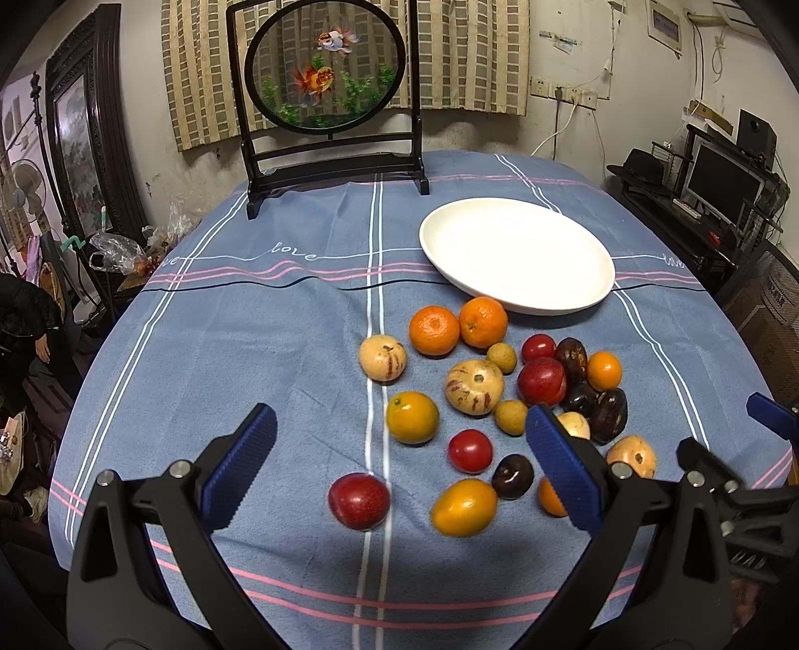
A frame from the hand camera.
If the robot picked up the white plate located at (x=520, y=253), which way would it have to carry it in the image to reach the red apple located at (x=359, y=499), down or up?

Down

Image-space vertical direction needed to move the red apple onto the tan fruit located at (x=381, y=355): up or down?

Up

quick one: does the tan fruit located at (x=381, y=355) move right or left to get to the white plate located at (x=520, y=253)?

Right

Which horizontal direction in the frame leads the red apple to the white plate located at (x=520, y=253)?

Right

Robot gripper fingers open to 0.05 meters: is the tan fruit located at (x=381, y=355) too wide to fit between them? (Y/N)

N

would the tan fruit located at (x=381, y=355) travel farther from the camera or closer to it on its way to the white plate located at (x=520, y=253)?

Farther

